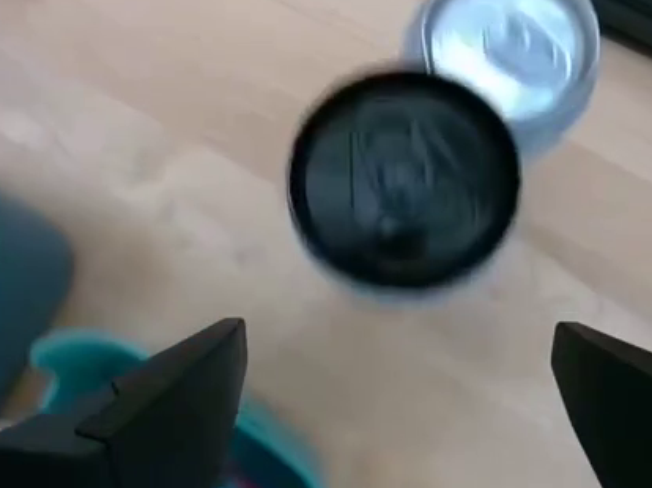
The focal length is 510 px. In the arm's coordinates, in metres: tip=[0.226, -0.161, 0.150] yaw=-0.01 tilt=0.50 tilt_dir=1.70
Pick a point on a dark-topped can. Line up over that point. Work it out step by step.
Dark-topped can: at (402, 180)
Spot straight below the gripper: (396, 323)
Gap right in the image ≈ 0.001 m
Gap up in the image ≈ 0.036 m
Image right, in the arm's axes = (cos(yaw), sin(yaw)) = (cos(-0.01), sin(-0.01)) = (1.000, -0.010)
Image up, in the arm's axes = (-sin(yaw), cos(yaw)) = (0.010, 1.000)
Move = gap right * image right + gap up * image up = 0.001 * (1.000, -0.010) + 0.036 * (0.010, 1.000) = (0.001, 0.036) m
Goal = tip + move = (0.226, -0.161) + (0.001, 0.036) = (0.227, -0.125) m
Length of the move = sqrt(0.001^2 + 0.036^2) = 0.036 m
Lined up before moving (within 0.02 m)? 0.036 >= 0.02, so no
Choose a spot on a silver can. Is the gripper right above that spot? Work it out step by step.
Silver can: at (509, 38)
Spot straight below the gripper: (396, 323)
Gap right in the image ≈ 0.035 m
Gap up in the image ≈ 0.088 m
Image right, in the arm's axes = (cos(yaw), sin(yaw)) = (cos(-0.01), sin(-0.01)) = (1.000, -0.010)
Image up, in the arm's axes = (-sin(yaw), cos(yaw)) = (0.010, 1.000)
Move = gap right * image right + gap up * image up = 0.035 * (1.000, -0.010) + 0.088 * (0.010, 1.000) = (0.036, 0.088) m
Goal = tip + move = (0.226, -0.161) + (0.036, 0.088) = (0.262, -0.073) m
Length of the move = sqrt(0.036^2 + 0.088^2) = 0.095 m
Lined up (within 0.02 m)? 0.095 >= 0.02, so no
